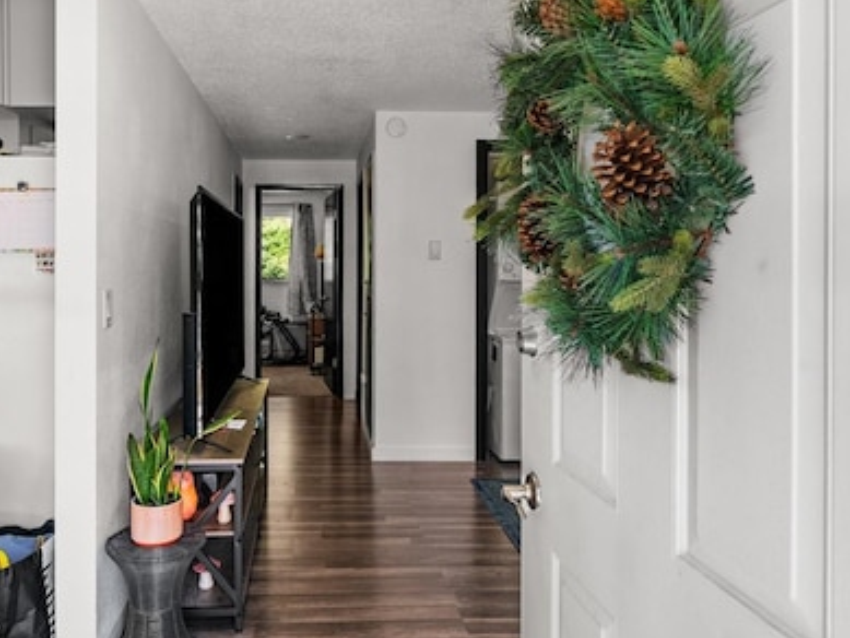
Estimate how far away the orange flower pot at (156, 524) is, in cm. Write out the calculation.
Endpoints: (129, 524), (184, 524)
True size ≈ 17.0 cm
Apparent size = 184 - 129 = 55 px
Focal length ≈ 700 px
Distance = focal length × true size / apparent size = 700 × 17.0 / 55 = 216.4 cm
